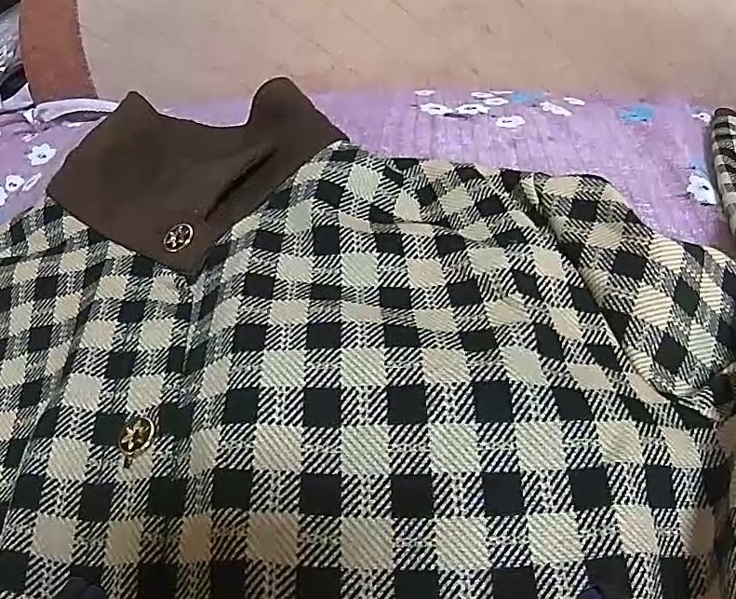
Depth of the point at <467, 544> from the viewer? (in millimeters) ~144 mm
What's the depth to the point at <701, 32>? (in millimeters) ~408 mm
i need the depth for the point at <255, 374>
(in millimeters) ~186 mm
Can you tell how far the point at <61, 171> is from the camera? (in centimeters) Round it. ~30 cm
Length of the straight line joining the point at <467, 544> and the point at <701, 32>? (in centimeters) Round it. ~49 cm
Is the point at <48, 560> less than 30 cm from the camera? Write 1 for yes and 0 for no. 1
